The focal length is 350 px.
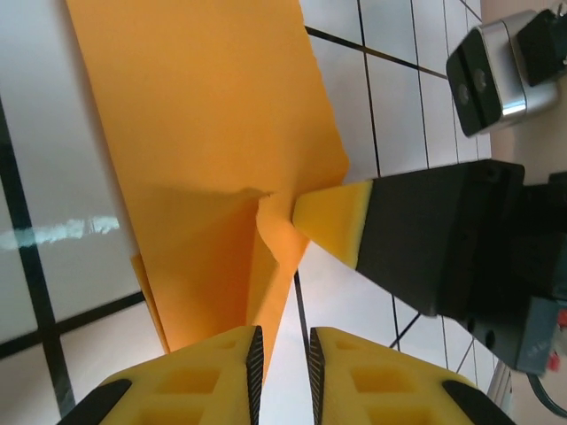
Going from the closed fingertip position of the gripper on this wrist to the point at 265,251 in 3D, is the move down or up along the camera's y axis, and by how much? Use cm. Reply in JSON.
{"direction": "up", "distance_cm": 1.9}

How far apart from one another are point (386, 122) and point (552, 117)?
120 millimetres

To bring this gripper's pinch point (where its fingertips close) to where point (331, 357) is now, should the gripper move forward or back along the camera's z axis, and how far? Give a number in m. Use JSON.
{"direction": "back", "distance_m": 0.021}

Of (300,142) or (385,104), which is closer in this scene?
(300,142)

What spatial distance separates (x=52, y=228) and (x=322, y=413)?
8.0 centimetres

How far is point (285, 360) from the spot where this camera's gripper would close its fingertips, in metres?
0.07

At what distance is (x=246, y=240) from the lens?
143 millimetres

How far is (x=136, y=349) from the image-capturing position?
0.350ft

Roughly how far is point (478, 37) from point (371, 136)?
91 millimetres

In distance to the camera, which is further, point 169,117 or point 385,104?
point 385,104

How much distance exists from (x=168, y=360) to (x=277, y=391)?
0.318 ft

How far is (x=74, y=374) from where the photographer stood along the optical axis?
0.308ft

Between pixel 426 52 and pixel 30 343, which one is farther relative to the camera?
pixel 426 52

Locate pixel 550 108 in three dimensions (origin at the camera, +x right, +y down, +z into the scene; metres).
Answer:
(0.104, -0.041, 0.134)

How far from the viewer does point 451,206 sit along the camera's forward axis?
4.49 inches

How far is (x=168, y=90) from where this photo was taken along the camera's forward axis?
0.12 metres

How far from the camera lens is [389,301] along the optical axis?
241mm

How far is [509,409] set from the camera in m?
0.59

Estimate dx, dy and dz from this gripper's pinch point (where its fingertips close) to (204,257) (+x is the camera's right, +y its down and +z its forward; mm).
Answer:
(-30, -19, 33)

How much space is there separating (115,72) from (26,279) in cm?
6.3

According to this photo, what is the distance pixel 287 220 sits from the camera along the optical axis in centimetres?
16.1

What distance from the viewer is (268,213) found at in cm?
15.2

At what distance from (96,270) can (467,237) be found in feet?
0.38

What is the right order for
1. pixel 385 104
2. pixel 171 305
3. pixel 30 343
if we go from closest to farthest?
pixel 30 343, pixel 171 305, pixel 385 104

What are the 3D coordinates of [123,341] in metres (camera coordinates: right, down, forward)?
(-0.047, 0.038, 0.104)

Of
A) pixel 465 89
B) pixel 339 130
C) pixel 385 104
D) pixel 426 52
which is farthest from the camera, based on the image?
pixel 426 52

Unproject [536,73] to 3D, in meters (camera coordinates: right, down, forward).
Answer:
(0.095, -0.053, 0.130)
